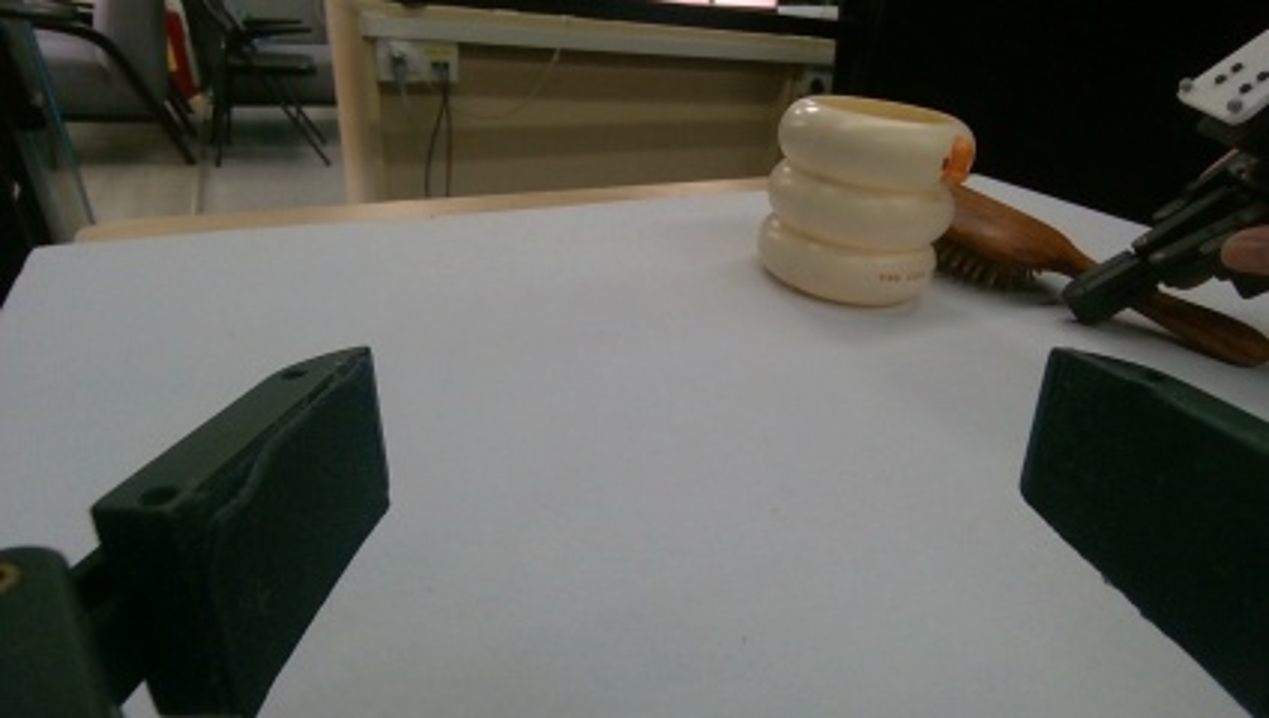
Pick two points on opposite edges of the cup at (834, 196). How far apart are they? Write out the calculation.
True size ≈ 9.7 cm
Edge pixels: (771, 184), (950, 218)
Size in the image = √((950 − 771)² + (218 − 184)²) = 182 px
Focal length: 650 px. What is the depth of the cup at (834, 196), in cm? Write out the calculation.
Distance from the camera = focal length × true size / size in the image = 650 × 9.7 / 182 = 34.6 cm
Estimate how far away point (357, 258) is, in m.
0.361
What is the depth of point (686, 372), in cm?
28.7
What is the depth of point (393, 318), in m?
0.303
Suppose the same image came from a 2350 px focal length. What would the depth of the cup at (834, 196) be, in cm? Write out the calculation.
Distance from the camera = focal length × true size / size in the image = 2350 × 9.7 / 182 = 125.2 cm
